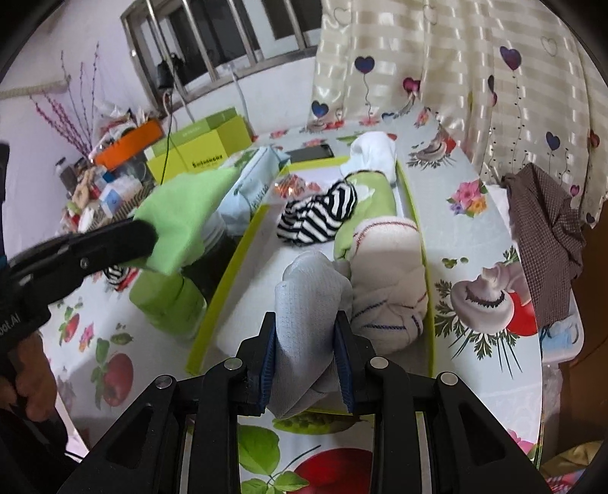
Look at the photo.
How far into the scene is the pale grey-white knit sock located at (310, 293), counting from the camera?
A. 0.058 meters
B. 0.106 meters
B
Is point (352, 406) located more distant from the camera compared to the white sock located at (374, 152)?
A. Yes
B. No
B
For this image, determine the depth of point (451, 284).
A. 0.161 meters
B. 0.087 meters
A
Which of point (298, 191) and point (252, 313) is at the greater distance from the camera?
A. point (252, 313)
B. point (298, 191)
B
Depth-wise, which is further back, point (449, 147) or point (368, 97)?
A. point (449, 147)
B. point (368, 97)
B
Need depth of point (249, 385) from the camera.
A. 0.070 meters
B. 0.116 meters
A
